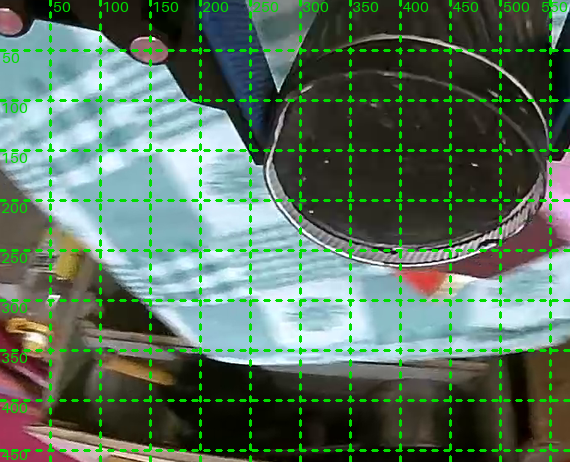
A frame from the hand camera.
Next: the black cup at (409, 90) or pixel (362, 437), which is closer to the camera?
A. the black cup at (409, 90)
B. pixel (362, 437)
A.
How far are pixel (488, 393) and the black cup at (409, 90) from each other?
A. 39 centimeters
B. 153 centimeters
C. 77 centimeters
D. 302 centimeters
C.
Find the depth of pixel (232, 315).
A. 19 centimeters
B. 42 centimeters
B.
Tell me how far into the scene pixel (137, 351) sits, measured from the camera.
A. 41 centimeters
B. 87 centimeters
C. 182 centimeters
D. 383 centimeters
B.
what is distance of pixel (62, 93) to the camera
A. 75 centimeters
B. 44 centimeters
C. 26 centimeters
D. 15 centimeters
C.
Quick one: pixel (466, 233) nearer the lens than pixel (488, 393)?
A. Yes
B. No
A.
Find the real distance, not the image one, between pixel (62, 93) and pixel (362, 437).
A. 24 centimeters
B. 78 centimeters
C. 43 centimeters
B.
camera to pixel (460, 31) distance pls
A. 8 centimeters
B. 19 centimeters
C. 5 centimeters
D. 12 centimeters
A.
